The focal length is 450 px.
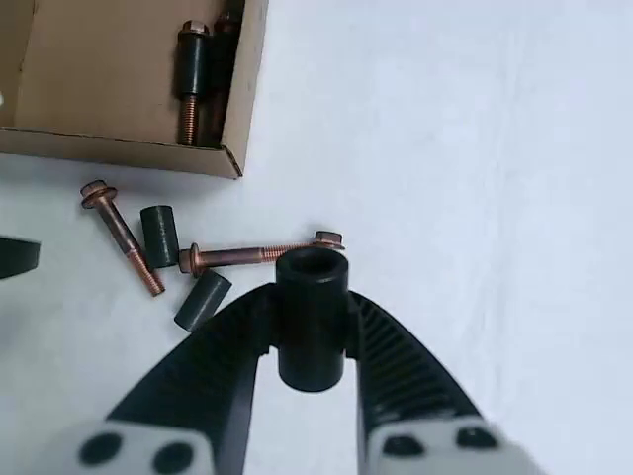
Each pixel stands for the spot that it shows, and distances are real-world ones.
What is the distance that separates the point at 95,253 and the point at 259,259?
0.096 metres

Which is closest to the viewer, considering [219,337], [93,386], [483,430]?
[483,430]

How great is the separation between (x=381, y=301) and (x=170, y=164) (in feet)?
0.464

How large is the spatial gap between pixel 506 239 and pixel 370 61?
0.436ft

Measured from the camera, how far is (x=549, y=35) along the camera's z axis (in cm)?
27.3

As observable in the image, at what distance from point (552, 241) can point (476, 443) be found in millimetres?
216

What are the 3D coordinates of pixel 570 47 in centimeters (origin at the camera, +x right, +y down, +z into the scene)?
(15.7, -11.2, 27.3)

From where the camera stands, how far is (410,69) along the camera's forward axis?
27.1cm

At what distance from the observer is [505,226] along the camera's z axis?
0.854ft

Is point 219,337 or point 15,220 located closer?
point 219,337

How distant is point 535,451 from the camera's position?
0.246 metres

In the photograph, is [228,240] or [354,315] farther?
[228,240]

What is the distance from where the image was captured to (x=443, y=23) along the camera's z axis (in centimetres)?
27.4

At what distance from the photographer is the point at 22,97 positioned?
26.9cm

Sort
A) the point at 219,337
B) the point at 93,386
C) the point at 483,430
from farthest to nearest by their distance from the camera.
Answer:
the point at 93,386 → the point at 219,337 → the point at 483,430

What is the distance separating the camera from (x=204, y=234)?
26.0 centimetres

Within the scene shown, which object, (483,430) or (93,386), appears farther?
(93,386)

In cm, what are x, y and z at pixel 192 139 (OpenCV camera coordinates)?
(-7.0, -5.3, 26.0)

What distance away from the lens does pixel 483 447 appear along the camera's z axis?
0.075m

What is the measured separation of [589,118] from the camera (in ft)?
0.879

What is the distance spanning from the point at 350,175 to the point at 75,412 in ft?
0.668

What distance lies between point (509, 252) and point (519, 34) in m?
0.134

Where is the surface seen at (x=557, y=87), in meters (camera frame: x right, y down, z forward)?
(0.147, -0.086, 0.270)
